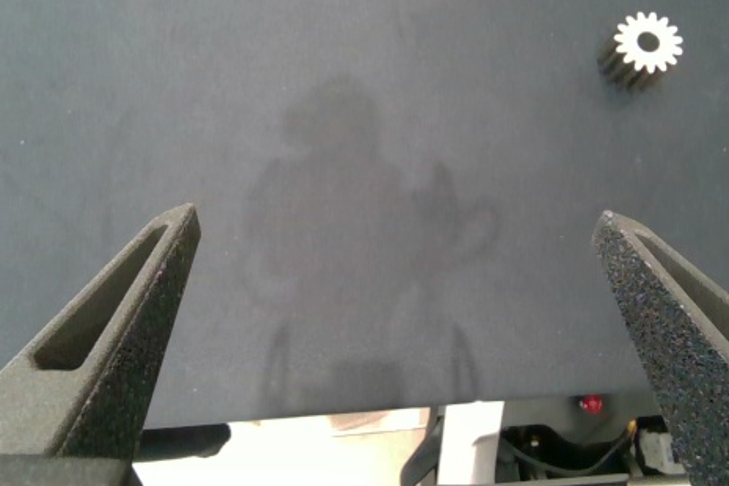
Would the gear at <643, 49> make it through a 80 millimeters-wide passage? Yes
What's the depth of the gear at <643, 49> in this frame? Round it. 33 centimeters
